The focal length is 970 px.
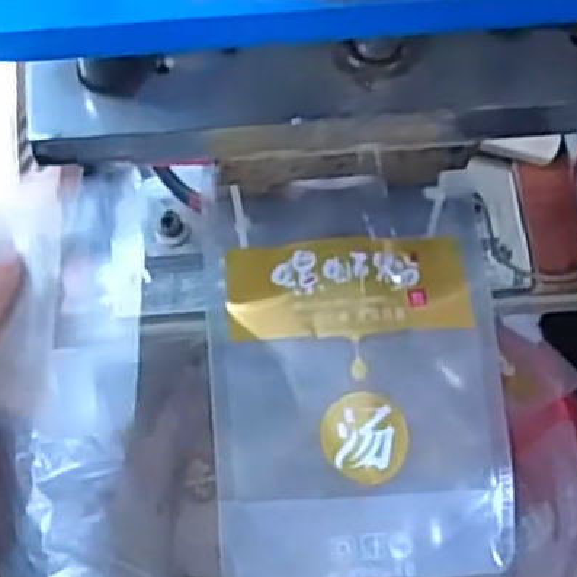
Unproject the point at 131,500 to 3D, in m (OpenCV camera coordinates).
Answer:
(-0.098, 0.132, 0.595)

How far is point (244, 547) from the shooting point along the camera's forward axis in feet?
1.208

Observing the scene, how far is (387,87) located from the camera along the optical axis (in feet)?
1.078

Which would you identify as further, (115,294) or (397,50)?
(115,294)

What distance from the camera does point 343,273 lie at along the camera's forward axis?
15.63 inches

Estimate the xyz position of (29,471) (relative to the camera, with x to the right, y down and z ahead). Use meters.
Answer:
(-0.158, 0.112, 0.580)

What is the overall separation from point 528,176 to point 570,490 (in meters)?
0.235

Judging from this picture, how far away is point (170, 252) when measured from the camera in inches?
17.88

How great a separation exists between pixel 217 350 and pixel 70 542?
0.250m

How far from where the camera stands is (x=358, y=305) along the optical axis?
0.395 meters

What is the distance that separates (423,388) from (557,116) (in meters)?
0.156

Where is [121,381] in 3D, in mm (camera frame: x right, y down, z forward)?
(-107, 59, 611)

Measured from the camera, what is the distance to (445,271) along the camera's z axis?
40.7cm

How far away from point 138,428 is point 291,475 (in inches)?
9.90

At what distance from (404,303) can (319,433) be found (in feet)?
0.210

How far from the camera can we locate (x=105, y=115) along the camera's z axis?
1.044 ft

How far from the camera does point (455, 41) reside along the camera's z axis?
33.5 centimetres

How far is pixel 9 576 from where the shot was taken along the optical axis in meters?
0.617
